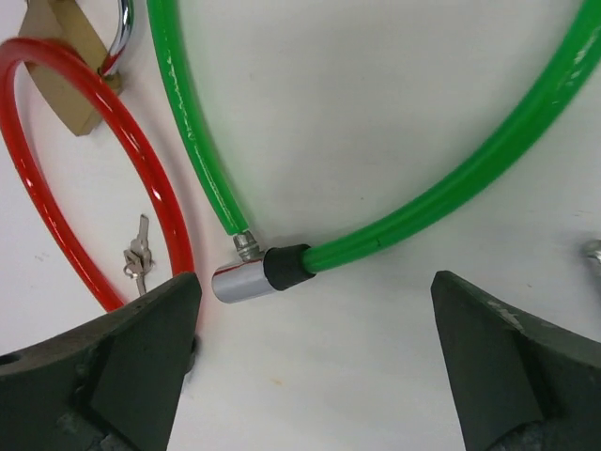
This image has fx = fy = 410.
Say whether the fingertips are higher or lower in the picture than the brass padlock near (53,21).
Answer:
Lower
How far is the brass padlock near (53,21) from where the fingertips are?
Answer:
Approx. 7.9 inches
